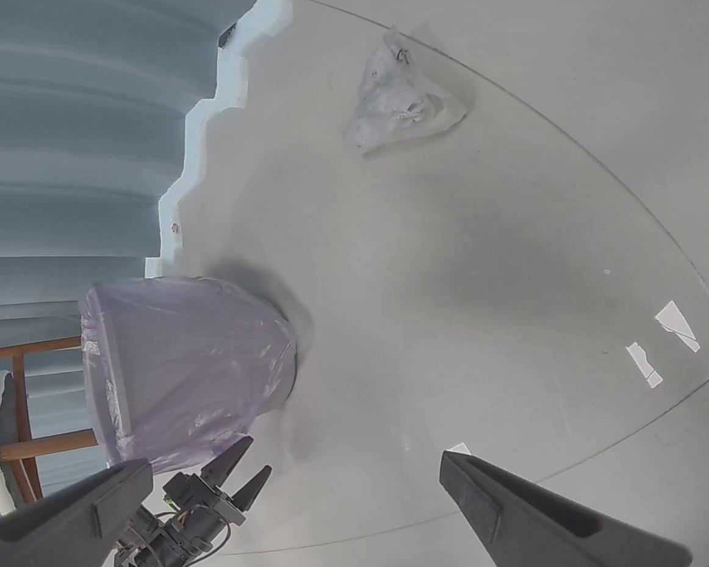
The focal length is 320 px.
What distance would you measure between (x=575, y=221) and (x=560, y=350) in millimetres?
94

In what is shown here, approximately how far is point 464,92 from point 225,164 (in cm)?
41.9

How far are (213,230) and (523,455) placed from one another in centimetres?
55.8

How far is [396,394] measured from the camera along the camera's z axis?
30.8 cm

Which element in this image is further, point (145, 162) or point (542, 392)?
point (145, 162)

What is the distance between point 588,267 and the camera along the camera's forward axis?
20.6 cm

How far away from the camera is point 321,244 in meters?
0.369

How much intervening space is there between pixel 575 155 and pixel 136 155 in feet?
2.218

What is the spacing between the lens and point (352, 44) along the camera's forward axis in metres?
0.344

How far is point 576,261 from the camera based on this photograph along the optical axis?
0.693 feet

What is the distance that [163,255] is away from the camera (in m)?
0.690

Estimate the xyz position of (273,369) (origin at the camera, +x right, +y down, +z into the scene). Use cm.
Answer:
(-9.3, 10.0, 34.9)

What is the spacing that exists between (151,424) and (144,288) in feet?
0.444

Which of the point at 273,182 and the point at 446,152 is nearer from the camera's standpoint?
the point at 446,152

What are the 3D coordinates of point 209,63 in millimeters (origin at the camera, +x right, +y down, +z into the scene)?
(-243, -404, 466)

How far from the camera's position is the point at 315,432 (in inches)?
14.99

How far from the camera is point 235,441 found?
330 millimetres

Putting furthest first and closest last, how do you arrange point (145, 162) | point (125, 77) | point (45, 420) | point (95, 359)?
point (45, 420) > point (145, 162) > point (125, 77) > point (95, 359)

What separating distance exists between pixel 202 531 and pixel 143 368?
23.0 centimetres

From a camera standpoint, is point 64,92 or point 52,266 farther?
point 52,266

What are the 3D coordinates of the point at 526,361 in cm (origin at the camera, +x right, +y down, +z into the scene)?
(13.7, 5.9, 23.4)

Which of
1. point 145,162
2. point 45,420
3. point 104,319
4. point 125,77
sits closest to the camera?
point 104,319

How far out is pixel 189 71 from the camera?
0.444m
